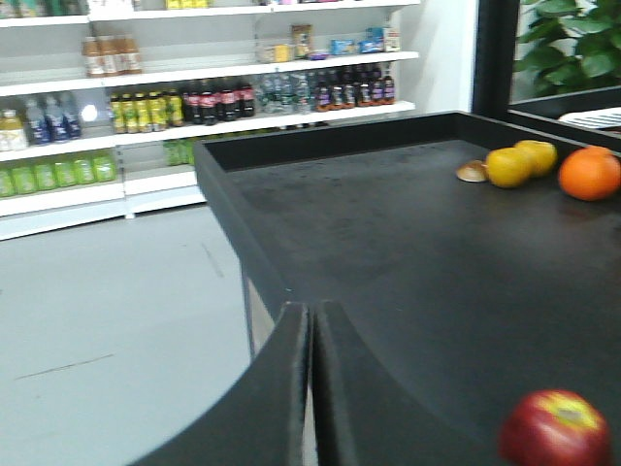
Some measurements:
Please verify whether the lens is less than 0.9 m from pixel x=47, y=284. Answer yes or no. no
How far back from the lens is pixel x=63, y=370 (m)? It's about 1.54 m away.
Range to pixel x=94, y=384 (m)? Around 1.47 m.
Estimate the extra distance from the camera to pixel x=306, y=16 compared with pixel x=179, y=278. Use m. It's 0.96 m farther away.
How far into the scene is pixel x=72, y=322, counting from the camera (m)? 1.77 m or so.
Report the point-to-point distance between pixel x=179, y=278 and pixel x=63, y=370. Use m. The distance is about 0.59 m.
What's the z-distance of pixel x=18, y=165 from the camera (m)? 2.53 m, roughly.
